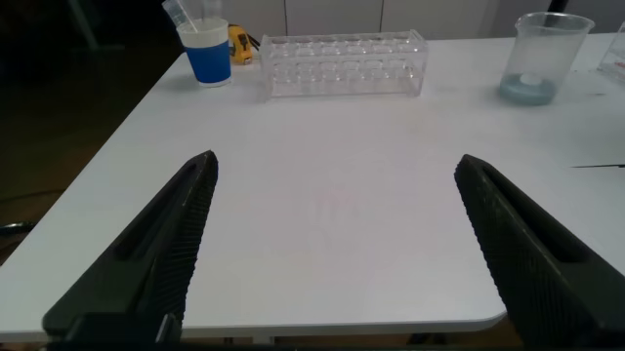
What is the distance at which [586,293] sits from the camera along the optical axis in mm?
63

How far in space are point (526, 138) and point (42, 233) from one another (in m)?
0.535

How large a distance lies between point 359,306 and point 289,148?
209 millimetres

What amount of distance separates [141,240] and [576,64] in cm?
71.5

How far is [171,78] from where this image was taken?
0.560 metres

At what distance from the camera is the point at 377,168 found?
0.350m

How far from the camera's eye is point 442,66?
55.0cm

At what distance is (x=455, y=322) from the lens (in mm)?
220

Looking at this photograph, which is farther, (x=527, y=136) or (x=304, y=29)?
(x=304, y=29)

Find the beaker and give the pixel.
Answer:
(542, 58)

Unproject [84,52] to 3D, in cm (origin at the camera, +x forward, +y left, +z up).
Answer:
(288.4, 205.0, 113.0)

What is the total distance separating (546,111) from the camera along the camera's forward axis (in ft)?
1.406

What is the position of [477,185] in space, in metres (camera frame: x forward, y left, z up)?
(0.101, -0.055, -0.004)

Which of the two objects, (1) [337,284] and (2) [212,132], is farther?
(2) [212,132]

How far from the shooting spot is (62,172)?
63.25 inches

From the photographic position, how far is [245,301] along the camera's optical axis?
0.776ft

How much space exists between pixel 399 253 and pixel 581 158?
261mm

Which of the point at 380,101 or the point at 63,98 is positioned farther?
the point at 63,98
